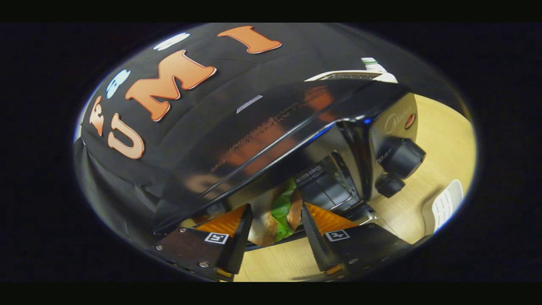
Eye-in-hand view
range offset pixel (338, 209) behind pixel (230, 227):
7.9 cm
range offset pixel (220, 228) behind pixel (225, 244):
2.3 cm
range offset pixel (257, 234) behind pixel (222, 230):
5.1 cm
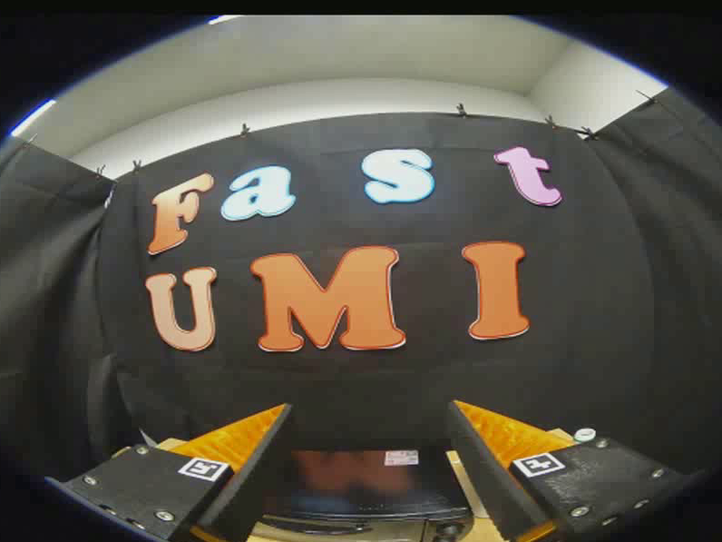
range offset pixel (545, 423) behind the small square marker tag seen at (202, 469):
58.1 cm
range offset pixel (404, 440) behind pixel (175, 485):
62.7 cm
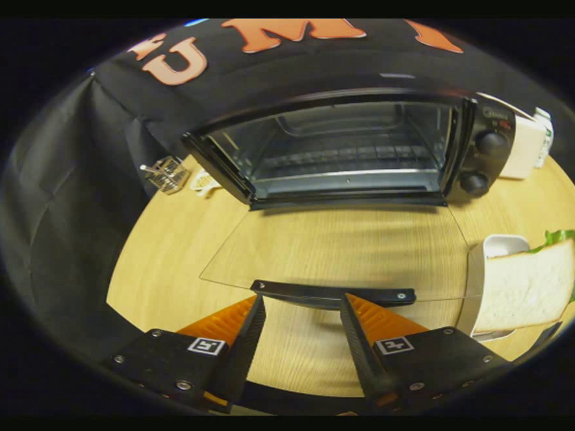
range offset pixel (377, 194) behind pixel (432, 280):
7.8 cm
